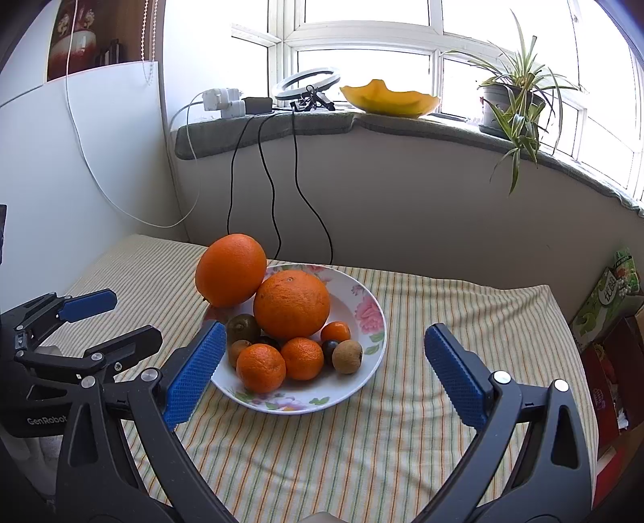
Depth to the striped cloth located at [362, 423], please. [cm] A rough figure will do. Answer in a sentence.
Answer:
It's about 17 centimetres away.
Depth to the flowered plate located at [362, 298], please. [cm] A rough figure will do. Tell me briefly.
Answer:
Approximately 25 centimetres.
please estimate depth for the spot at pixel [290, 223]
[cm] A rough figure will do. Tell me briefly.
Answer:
49 centimetres from the camera.
